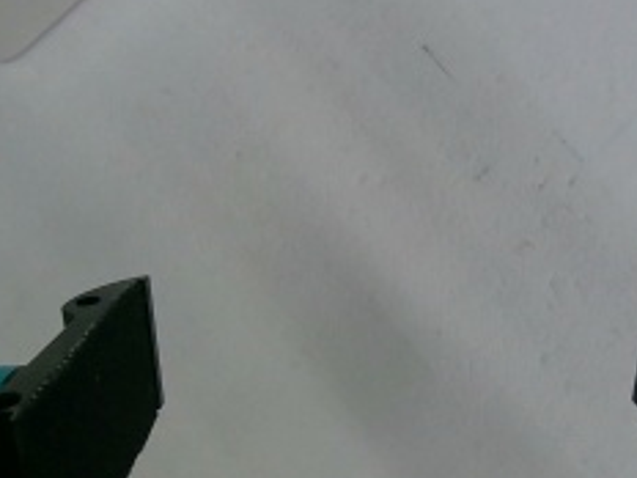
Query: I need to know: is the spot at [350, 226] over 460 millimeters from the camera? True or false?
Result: false
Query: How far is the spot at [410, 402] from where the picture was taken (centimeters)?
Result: about 18.7 centimeters
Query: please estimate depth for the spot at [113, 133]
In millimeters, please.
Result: about 193 millimeters
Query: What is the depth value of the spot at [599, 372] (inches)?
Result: about 7.4 inches
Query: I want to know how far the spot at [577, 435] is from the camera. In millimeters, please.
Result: about 187 millimeters
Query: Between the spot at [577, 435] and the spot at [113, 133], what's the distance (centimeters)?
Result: about 17.8 centimeters
